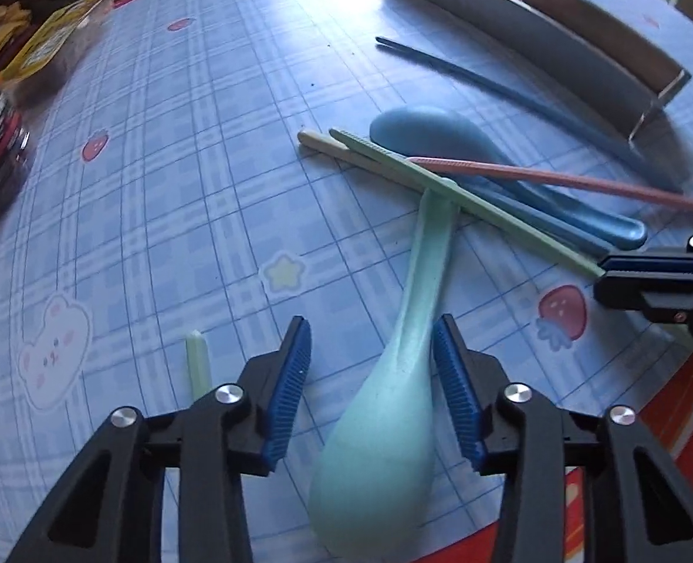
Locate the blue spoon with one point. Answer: <460, 142>
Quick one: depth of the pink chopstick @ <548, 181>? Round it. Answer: Close to 14 centimeters.
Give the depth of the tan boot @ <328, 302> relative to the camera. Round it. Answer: I don't see the tan boot anywhere in the frame.
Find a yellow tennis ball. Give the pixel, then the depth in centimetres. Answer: There isn't a yellow tennis ball in this view.
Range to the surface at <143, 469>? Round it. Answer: 6 centimeters or so.
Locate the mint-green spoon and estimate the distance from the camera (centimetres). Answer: <389, 424>, 11 centimeters
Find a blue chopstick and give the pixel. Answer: <489, 81>
